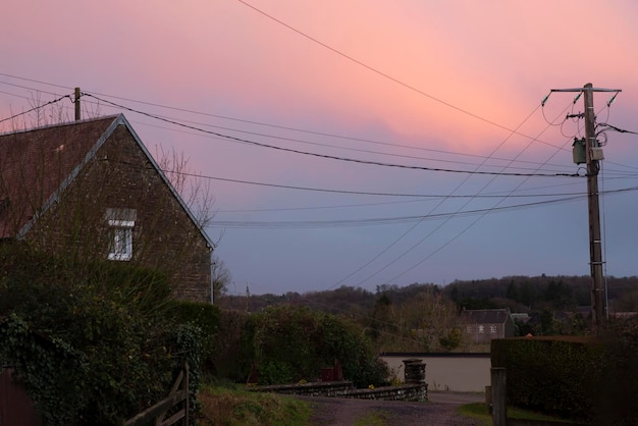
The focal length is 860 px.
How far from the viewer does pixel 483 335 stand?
65.2 metres

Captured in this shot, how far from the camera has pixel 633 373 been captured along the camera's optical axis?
530 inches

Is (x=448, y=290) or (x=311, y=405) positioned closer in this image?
(x=311, y=405)

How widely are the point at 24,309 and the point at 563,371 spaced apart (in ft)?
40.4

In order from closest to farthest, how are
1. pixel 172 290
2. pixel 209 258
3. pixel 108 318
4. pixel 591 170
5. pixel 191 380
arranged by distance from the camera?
1. pixel 108 318
2. pixel 191 380
3. pixel 172 290
4. pixel 591 170
5. pixel 209 258

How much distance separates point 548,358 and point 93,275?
34.7ft

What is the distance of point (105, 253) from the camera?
16.2 m

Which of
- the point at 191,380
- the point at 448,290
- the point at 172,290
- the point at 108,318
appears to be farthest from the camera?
the point at 448,290

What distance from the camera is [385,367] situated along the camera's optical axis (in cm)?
3148

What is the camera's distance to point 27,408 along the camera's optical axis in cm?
1191

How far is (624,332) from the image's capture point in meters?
14.6

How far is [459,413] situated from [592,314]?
5719 mm

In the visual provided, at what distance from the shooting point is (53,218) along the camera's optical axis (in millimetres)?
16422

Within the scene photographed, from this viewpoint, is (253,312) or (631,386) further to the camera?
(253,312)

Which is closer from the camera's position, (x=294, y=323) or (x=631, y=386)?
(x=631, y=386)

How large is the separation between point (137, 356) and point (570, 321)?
69.4 feet

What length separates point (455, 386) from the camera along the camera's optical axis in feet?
118

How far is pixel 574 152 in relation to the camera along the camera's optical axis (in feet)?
84.6

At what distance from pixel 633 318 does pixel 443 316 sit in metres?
34.7

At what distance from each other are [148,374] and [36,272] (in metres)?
2.36

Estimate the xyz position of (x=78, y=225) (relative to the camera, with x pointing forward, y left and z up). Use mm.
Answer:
(16125, 4485, -238)

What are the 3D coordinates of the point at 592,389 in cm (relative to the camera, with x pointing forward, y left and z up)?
(1469, -466, -301)

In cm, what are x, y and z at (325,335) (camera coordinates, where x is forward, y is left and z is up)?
(2953, -23, -420)
